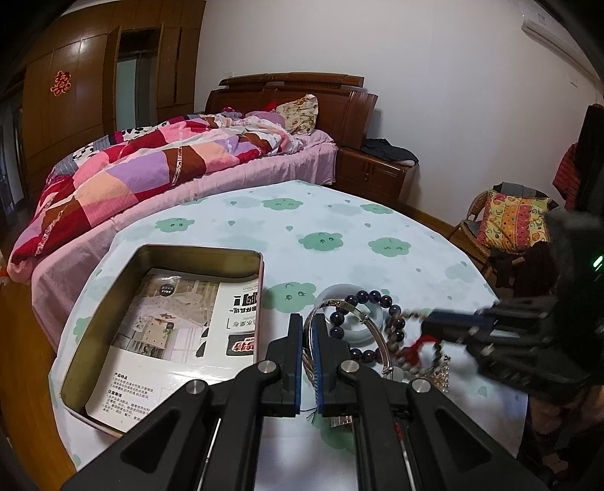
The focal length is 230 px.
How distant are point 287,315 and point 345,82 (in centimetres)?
187.9

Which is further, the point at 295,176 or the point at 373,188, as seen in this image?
the point at 373,188

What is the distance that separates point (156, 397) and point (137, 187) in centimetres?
79.1

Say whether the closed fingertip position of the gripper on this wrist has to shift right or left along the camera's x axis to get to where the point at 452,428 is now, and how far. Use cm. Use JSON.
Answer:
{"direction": "right", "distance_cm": 4.5}

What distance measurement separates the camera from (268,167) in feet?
3.600

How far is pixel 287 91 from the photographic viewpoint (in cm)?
162.9

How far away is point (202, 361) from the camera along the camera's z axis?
6.71 inches

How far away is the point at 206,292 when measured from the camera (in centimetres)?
23.2

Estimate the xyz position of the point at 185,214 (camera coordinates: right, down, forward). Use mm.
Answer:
(-197, -76, 342)

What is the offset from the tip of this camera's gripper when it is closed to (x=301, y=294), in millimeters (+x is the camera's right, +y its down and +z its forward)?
(-3, 2, 121)

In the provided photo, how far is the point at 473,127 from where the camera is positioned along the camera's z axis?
44.95 inches

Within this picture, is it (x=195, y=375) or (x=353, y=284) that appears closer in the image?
(x=195, y=375)

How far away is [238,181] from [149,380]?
3.114ft

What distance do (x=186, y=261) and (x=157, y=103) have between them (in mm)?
3270

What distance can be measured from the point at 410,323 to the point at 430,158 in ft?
5.662

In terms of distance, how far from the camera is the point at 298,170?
1262 mm

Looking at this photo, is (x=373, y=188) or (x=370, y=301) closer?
(x=370, y=301)

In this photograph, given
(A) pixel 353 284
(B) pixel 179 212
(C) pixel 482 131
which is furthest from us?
(C) pixel 482 131

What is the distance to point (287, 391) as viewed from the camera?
7.0 centimetres

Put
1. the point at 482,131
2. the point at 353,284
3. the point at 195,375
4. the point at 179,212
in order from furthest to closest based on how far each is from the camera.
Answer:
the point at 482,131
the point at 179,212
the point at 353,284
the point at 195,375

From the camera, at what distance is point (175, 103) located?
229.2 cm

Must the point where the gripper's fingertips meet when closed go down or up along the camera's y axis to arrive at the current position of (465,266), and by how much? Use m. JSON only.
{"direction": "up", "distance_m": 0.025}

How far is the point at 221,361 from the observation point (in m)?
0.174

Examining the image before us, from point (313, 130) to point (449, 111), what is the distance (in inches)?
42.01

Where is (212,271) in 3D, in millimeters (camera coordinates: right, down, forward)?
(-102, 12, 244)

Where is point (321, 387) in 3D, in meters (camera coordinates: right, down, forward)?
(0.006, 0.044, 0.072)

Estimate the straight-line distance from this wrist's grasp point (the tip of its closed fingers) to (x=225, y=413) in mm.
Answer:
81
